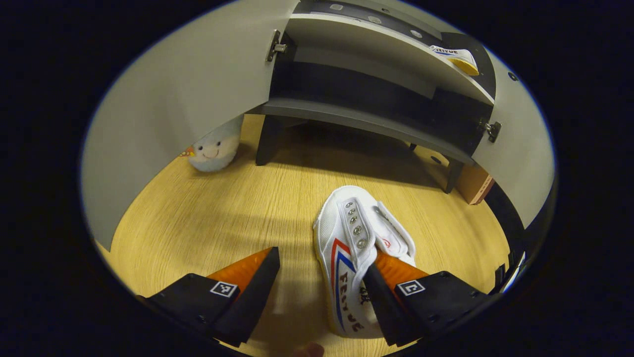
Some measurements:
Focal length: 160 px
In this image, the depth of the point at 365,294 is roughly 9.0 centimeters.
The point at 311,171 appears at a camera distance of 29.1 centimeters.
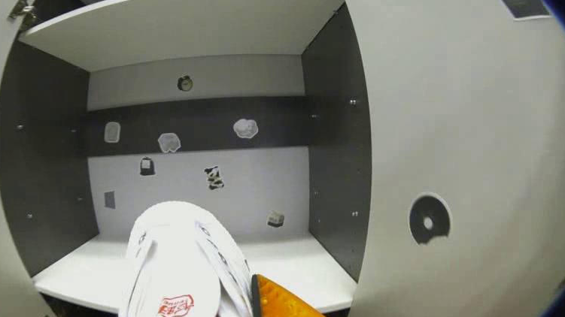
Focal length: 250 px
In this image, the depth of the point at 83,46 is roughly 27.1 centimeters.
The point at 110,191 appears at a camera distance of 44.1 centimeters.
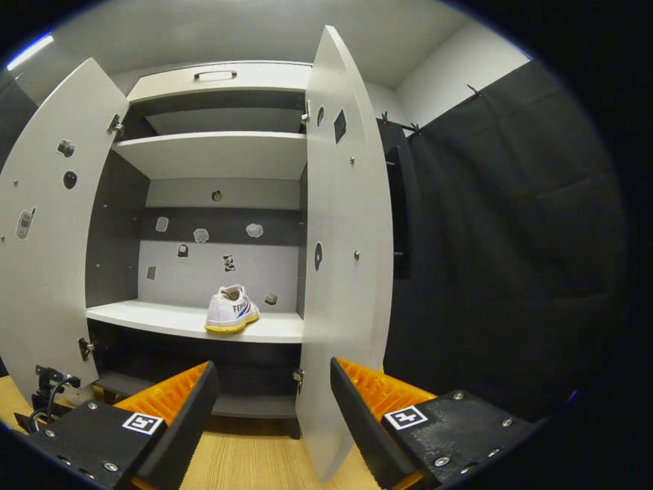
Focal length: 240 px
In this image, the depth of the point at 289,333 is roughly 42.4 centimeters.
The point at 453,338 appears at a camera distance of 77.6 centimeters.
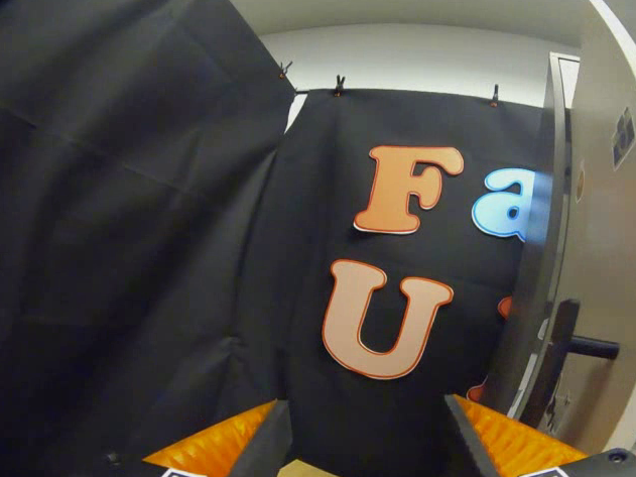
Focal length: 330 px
In this image, the depth of the point at 373,183 is roughly 82.9 centimeters.
The point at 447,229 appears at a camera distance of 70.8 centimeters.
